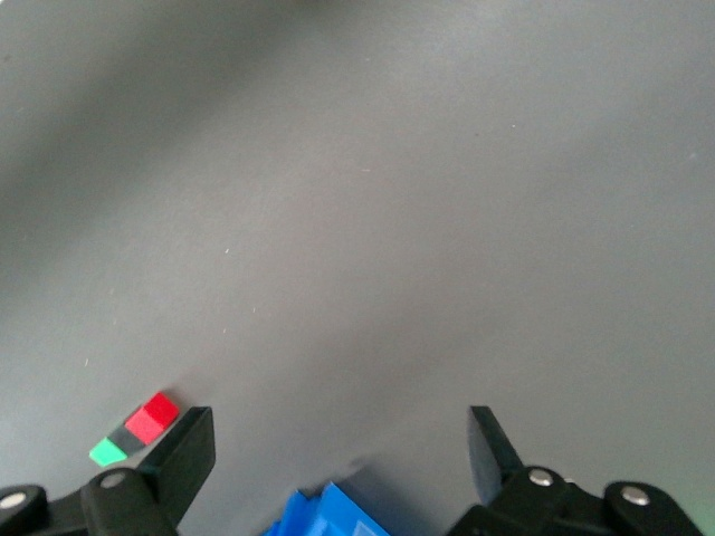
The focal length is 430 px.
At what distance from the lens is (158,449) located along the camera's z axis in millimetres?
120

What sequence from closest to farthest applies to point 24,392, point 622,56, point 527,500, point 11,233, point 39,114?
point 527,500, point 622,56, point 39,114, point 11,233, point 24,392

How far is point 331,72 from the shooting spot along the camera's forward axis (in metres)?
0.392

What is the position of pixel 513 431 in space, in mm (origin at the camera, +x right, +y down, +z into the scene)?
(172, 182, 484)

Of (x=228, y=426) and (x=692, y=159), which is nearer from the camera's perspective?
(x=692, y=159)

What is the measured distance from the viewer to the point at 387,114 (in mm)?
399

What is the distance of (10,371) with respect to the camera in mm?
519

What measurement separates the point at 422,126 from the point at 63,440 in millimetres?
575

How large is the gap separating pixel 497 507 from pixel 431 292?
0.358m

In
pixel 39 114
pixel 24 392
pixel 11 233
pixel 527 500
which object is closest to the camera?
pixel 527 500

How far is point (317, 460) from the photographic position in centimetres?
51.7

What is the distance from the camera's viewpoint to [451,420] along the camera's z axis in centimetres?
48.6

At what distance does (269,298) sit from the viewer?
0.462 metres

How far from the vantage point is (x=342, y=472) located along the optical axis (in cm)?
52.0

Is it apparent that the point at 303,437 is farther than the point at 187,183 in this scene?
Yes

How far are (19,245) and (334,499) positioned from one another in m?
0.445

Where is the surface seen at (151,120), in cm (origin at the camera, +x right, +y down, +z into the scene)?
(-20.4, -14.6, 41.8)

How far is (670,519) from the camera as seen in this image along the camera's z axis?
8.8cm

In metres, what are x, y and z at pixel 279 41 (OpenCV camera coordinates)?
(-0.073, -0.206, 0.389)

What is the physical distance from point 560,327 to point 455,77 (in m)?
0.268

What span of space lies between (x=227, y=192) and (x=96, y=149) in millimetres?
139

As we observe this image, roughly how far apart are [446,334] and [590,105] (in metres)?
0.255

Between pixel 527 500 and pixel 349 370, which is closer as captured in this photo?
pixel 527 500
